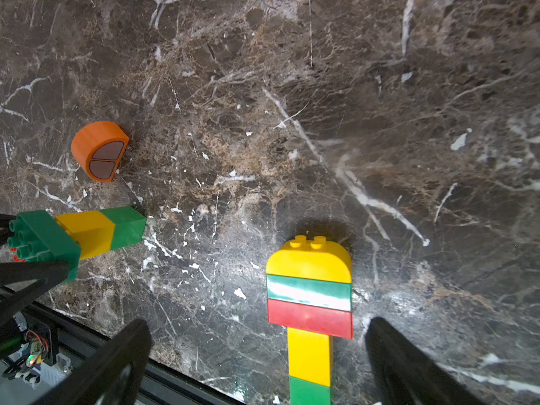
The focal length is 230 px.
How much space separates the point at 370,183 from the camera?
17.9cm

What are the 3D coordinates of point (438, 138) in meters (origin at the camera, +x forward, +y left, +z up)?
(0.162, -0.115, 0.041)

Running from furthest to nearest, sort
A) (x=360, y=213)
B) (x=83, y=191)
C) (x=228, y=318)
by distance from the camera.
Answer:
1. (x=83, y=191)
2. (x=228, y=318)
3. (x=360, y=213)

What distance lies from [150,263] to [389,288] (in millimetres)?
255

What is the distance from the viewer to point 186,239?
0.248 meters

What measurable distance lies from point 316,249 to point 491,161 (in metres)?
0.123

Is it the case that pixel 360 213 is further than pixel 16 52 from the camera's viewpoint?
No

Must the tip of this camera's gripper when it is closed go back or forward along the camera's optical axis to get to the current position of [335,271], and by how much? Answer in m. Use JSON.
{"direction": "forward", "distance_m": 0.067}

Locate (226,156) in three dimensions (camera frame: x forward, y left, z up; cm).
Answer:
(22.0, 4.3, 4.2)

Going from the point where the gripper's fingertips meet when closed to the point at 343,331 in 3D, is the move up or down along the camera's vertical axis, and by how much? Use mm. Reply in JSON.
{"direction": "down", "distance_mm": 35}

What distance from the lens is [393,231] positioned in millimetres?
177

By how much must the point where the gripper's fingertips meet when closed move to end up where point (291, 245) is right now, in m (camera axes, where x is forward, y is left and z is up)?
(0.082, -0.020, 0.019)

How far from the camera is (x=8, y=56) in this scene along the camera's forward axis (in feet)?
1.112

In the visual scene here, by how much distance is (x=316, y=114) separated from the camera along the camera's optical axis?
0.188m

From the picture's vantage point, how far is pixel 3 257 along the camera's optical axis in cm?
40.7

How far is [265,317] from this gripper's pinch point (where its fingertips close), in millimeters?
138

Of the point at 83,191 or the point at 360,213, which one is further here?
the point at 83,191

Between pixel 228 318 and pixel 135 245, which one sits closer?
pixel 228 318

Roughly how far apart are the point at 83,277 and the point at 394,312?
0.400m

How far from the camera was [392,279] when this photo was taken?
180 mm

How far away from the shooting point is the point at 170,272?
260mm

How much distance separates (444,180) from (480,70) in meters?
0.067

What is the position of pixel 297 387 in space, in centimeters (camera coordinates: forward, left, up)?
(18.2, -2.1, -13.7)

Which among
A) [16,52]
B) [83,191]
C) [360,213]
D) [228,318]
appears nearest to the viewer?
[360,213]

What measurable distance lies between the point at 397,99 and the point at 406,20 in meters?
0.049

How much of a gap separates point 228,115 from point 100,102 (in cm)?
19.0

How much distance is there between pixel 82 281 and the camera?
1.061ft
